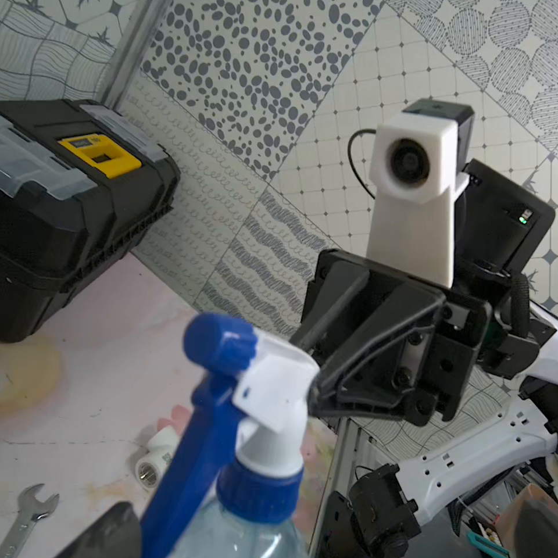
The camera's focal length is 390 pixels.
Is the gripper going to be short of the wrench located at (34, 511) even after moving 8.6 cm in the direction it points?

yes

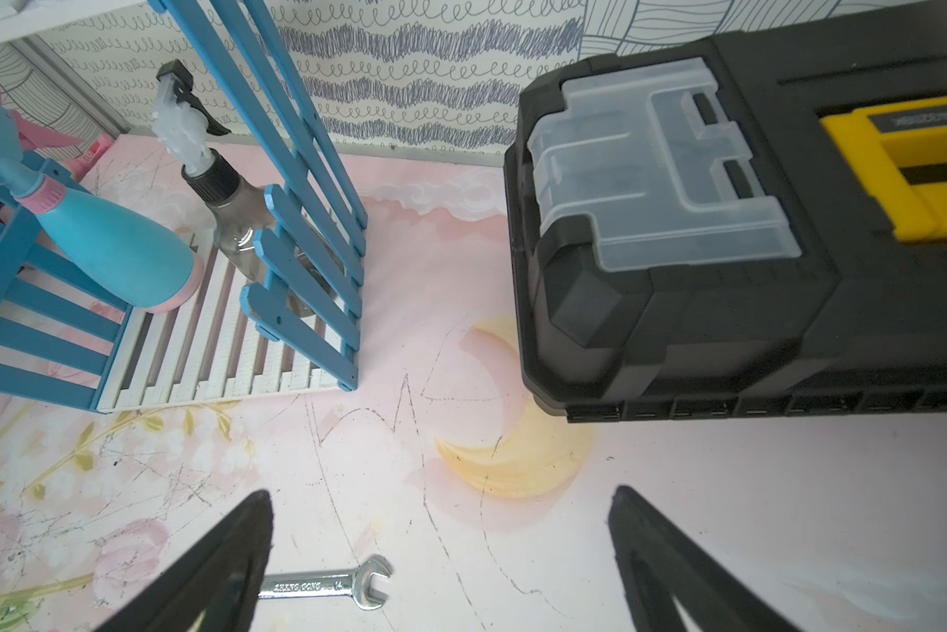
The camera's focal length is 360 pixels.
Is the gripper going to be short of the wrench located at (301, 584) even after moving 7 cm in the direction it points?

yes

